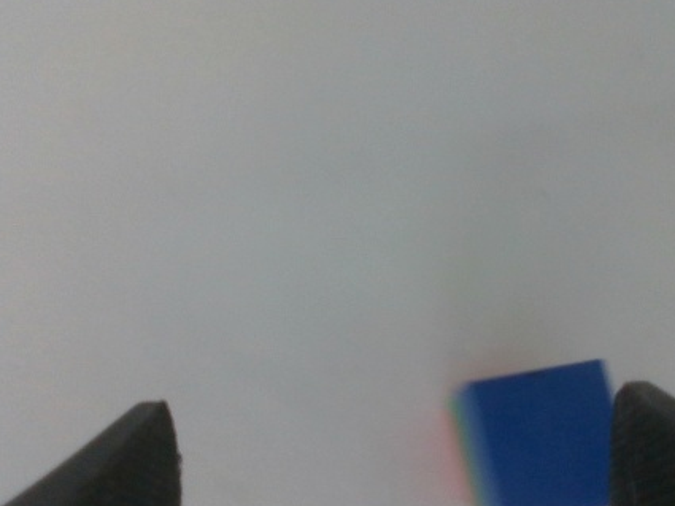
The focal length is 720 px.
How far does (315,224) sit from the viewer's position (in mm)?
423

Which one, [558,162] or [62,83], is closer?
[558,162]

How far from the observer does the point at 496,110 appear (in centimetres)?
43.0

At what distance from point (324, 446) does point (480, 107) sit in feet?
0.719

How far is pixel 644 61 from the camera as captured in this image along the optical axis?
426 millimetres

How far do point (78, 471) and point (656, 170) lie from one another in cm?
38.9

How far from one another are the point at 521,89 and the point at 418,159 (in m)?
0.077

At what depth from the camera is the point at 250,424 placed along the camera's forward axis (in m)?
0.394

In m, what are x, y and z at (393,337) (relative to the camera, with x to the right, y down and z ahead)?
(0.031, 0.047, 0.399)

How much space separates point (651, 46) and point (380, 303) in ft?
0.748

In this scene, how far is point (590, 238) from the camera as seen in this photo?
401mm

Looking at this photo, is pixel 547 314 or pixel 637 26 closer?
pixel 547 314

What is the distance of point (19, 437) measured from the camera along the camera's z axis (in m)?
0.407

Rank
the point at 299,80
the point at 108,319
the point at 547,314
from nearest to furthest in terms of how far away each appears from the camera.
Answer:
the point at 547,314
the point at 108,319
the point at 299,80

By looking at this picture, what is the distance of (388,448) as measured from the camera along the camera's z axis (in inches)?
15.01

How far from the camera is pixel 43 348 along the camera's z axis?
0.419 m

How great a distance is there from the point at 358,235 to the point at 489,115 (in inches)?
4.29

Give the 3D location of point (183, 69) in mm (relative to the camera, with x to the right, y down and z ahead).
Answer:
(-95, -115, 459)

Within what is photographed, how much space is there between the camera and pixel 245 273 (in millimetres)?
419

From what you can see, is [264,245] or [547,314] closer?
[547,314]

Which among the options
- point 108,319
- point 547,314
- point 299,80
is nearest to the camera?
point 547,314

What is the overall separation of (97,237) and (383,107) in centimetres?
18.6

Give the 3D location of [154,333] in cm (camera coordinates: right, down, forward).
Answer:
(-10.3, 4.6, 41.5)
